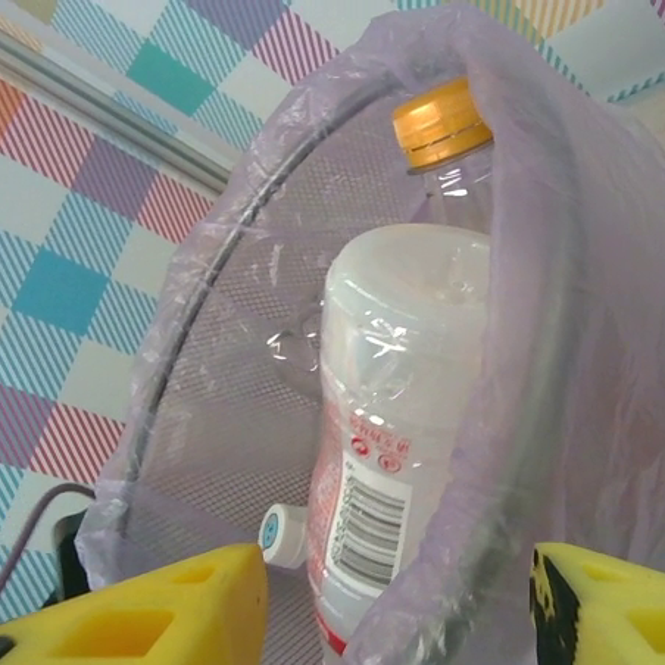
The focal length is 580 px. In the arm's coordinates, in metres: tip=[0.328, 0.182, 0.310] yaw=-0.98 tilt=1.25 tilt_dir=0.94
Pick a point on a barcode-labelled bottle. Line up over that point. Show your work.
Barcode-labelled bottle: pixel (380, 427)
Going straight down, the gripper lands at: (459, 590)
Gap right in the image ≈ -0.027 m
Gap up in the image ≈ 0.047 m
Image right, in the arm's axes = (cos(yaw), sin(yaw)) = (cos(-0.98), sin(-0.98)) = (0.557, -0.830)
Image up, in the arm's axes = (-sin(yaw), cos(yaw)) = (0.830, 0.557)
Move = gap right × image right + gap up × image up = -0.027 × (0.557, -0.830) + 0.047 × (0.830, 0.557) = (0.024, 0.049) m
New position = tip + move = (0.328, 0.182) + (0.024, 0.049) = (0.352, 0.231) m
Distance to move = √(0.024² + 0.049²) = 0.055 m
Lined up before the move (within 0.02 m)? 0.055 ≥ 0.02, so no
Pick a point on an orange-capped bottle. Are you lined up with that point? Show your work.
Orange-capped bottle: pixel (442, 125)
Going straight down, the gripper lands at: (459, 590)
Gap right in the image ≈ 0.014 m (measured in the arm's xy plane; from this camera angle, the point appears left of the landing spot)
Gap up in the image ≈ 0.117 m
Image right, in the arm's axes = (cos(yaw), sin(yaw)) = (cos(-0.98), sin(-0.98)) = (0.557, -0.830)
Image up, in the arm's axes = (-sin(yaw), cos(yaw)) = (0.830, 0.557)
Move = gap right × image right + gap up × image up = 0.014 × (0.557, -0.830) + 0.117 × (0.830, 0.557) = (0.105, 0.054) m
New position = tip + move = (0.328, 0.182) + (0.105, 0.054) = (0.433, 0.236) m
Distance to move = √(0.105² + 0.054²) = 0.118 m
Lined up (within 0.02 m)? 0.118 ≥ 0.02, so no
